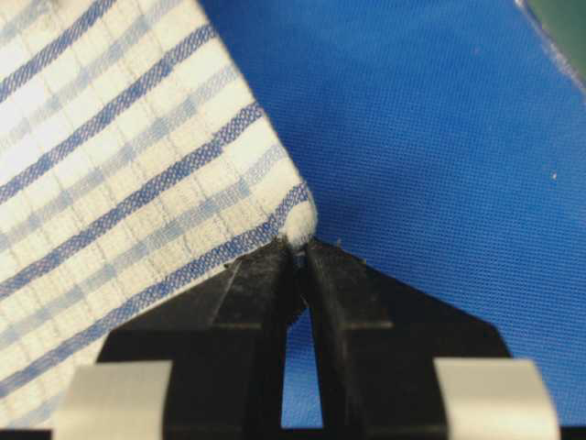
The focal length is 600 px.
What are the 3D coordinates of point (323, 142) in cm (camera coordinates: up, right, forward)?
(3.0, 1.1, 20.5)

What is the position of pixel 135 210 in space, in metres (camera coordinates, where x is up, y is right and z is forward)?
(0.006, -0.050, 0.188)

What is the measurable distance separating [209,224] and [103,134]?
46 mm

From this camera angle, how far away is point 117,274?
0.188 meters

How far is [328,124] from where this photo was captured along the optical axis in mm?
206

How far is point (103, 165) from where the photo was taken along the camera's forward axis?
0.190m

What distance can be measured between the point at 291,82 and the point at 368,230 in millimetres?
59

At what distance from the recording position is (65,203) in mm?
191

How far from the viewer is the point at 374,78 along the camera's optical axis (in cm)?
20.9

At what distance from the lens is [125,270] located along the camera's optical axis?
0.616 feet

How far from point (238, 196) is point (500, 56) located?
108mm

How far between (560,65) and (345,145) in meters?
0.084

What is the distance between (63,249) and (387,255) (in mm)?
107

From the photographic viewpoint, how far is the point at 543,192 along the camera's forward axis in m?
0.203

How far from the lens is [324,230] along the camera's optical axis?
0.201 m

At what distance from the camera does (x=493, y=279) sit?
0.198 m

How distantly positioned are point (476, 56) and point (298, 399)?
135mm

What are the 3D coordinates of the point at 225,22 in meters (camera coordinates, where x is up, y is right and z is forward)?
(0.074, -0.024, 0.212)
